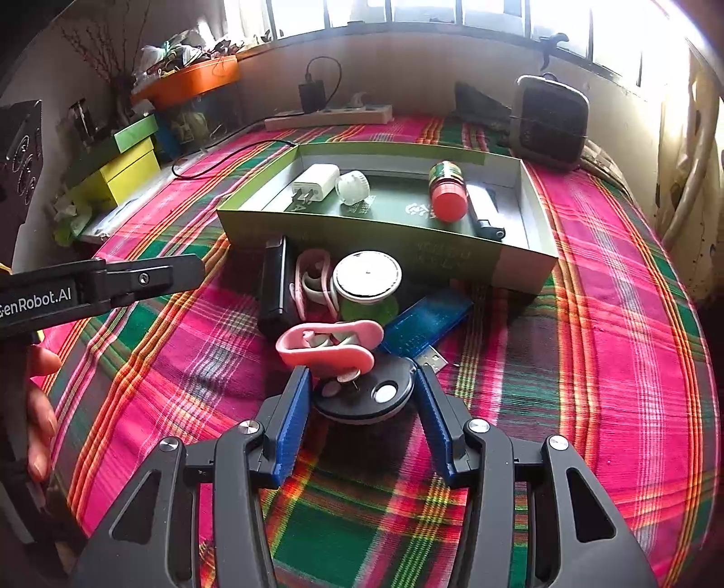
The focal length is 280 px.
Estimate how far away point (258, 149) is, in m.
0.393
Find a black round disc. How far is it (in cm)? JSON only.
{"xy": [369, 398], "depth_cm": 10.7}
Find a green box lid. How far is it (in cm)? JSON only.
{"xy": [362, 234], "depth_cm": 16.6}
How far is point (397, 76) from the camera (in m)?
0.423
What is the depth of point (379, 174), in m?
0.267
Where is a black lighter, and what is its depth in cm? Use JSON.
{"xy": [485, 210], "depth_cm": 19.9}
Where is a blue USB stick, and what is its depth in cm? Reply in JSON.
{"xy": [423, 323], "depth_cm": 13.7}
